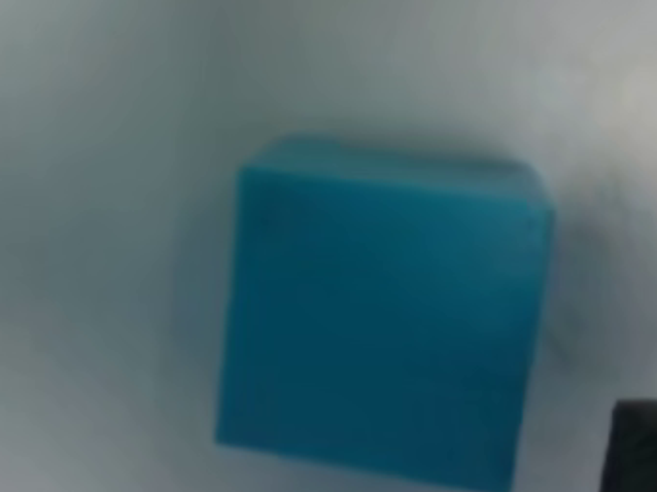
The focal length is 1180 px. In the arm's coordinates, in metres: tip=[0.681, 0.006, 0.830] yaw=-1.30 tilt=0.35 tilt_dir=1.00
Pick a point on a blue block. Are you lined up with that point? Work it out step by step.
Blue block: at (393, 273)
Going straight down, the gripper lands at: (259, 326)
Error right in the picture ~ 0.018 m
Error up in the picture ~ 0.009 m
Picture right, in the arm's axes = (cos(yaw), sin(yaw)) = (cos(-1.30), sin(-1.30)) = (0.267, -0.964)
Picture up, in the arm's axes = (-sin(yaw), cos(yaw)) = (0.964, 0.267)
Move = error right * picture right + error up * picture up = 0.018 * (0.267, -0.964) + 0.009 * (0.964, 0.267) = (0.013, -0.015) m
New position = tip + move = (0.681, 0.006) + (0.013, -0.015) = (0.694, -0.009) m
Length of the move = sqrt(0.013**2 + (-0.015)**2) = 0.01985 m
Lined up (within 0.02 m)? 0.01985 < 0.02, so yes
